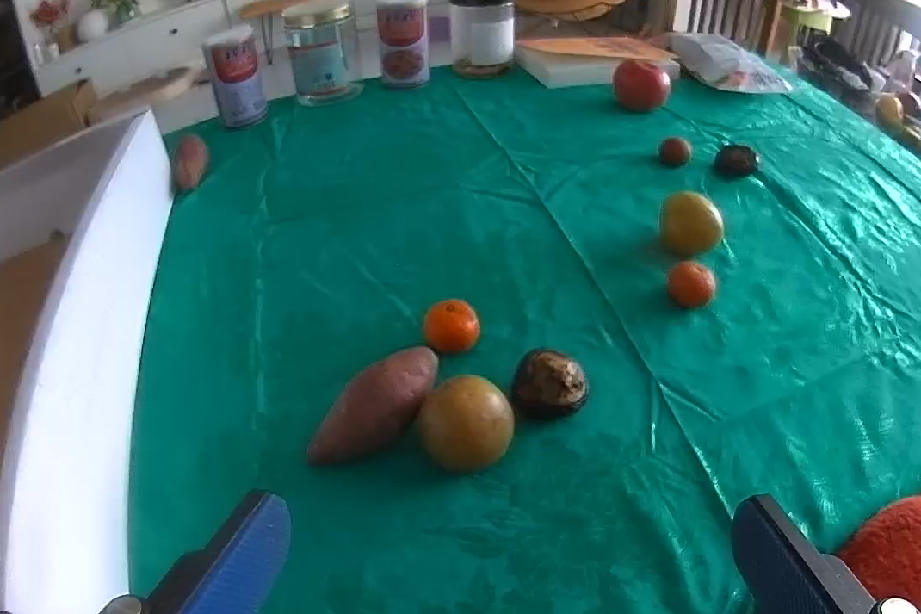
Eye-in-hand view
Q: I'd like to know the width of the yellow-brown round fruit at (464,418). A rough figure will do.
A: 0.05m wide.
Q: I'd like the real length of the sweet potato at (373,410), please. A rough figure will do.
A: 0.08m or so.
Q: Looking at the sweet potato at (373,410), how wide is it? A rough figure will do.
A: 0.04m
